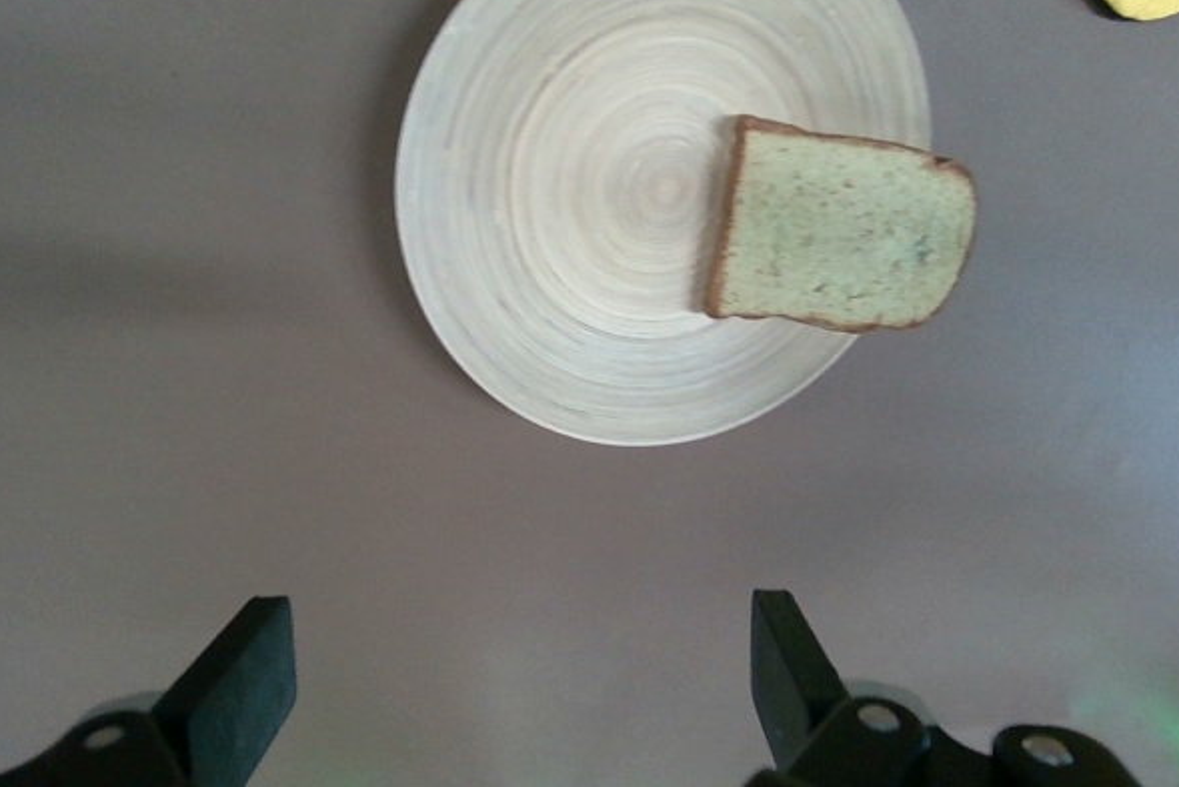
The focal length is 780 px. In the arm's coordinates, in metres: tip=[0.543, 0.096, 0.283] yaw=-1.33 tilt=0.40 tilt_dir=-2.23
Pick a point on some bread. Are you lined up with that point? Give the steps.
Bread: at (845, 231)
Spot straight below the gripper: (424, 253)
Error right in the picture ~ 0.233 m
Error up in the picture ~ -0.007 m (as if seen from straight overhead; perspective puts the point's pixel above the landing spot)
Picture right, in the arm's axes = (cos(yaw), sin(yaw)) = (cos(-1.33), sin(-1.33)) = (0.238, -0.971)
Picture up, in the arm's axes = (-sin(yaw), cos(yaw)) = (0.971, 0.238)
Move = error right * picture right + error up * picture up = 0.233 * (0.238, -0.971) + (-0.007) * (0.971, 0.238) = (0.049, -0.228) m
Goal = tip + move = (0.543, 0.096) + (0.049, -0.228) = (0.592, -0.132) m
Length of the move = sqrt(0.049**2 + (-0.228)**2) = 0.233 m
Lined up (within 0.02 m)? 0.233 >= 0.02, so no
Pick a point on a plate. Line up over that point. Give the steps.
Plate: at (677, 7)
Spot straight below the gripper: (424, 253)
Error right in the picture ~ 0.140 m
Error up in the picture ~ 0.112 m
Picture right, in the arm's axes = (cos(yaw), sin(yaw)) = (cos(-1.33), sin(-1.33)) = (0.238, -0.971)
Picture up, in the arm's axes = (-sin(yaw), cos(yaw)) = (0.971, 0.238)
Move = error right * picture right + error up * picture up = 0.140 * (0.238, -0.971) + 0.112 * (0.971, 0.238) = (0.142, -0.109) m
Goal = tip + move = (0.543, 0.096) + (0.142, -0.109) = (0.685, -0.013) m
Length of the move = sqrt(0.142**2 + (-0.109)**2) = 0.179 m
Lined up to begin with (within 0.02 m)? 0.179 >= 0.02, so no
